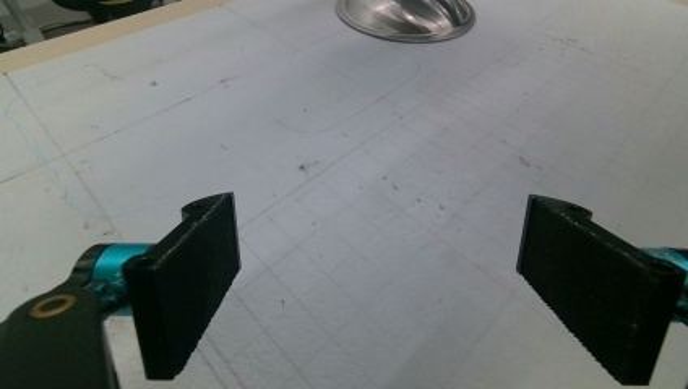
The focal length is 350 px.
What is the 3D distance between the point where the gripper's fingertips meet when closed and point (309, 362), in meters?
0.08

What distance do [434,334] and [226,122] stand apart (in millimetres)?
194

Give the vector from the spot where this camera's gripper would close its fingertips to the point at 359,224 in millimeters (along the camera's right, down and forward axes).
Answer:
(-1, 10, 85)

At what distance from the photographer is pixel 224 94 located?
27.2cm

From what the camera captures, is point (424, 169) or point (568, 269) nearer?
point (568, 269)

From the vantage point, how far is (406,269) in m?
0.18

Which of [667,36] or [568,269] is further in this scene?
[667,36]

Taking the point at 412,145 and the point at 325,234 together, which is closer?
the point at 325,234

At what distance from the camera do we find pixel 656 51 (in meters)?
0.34

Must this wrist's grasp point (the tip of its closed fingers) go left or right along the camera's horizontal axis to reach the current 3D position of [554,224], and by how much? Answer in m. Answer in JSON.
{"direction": "right", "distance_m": 0.042}

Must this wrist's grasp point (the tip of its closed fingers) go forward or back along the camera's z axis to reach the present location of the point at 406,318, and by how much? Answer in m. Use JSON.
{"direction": "forward", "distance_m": 0.052}

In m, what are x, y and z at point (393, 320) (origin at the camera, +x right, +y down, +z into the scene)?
(0.023, 0.059, 0.165)

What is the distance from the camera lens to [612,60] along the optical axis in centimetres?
32.3

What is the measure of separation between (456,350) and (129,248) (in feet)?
0.46

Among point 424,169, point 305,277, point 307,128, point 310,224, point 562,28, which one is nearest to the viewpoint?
point 305,277

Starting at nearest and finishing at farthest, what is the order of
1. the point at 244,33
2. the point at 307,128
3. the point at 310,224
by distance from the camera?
the point at 310,224, the point at 307,128, the point at 244,33

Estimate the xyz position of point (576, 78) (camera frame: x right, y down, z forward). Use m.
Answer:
(0.201, -0.100, 0.302)

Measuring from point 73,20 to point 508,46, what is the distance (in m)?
1.40

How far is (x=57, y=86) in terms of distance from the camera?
0.901 ft

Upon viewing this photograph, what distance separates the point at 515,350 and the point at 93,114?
1.003 ft

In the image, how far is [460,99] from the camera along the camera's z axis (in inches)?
10.89

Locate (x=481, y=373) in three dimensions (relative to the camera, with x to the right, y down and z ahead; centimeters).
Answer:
(5.9, 7.8, 15.1)

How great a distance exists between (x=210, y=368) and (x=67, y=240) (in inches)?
4.36

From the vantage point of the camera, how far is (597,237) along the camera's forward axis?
0.237 ft

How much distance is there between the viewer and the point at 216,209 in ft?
0.29

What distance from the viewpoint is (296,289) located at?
0.17 metres
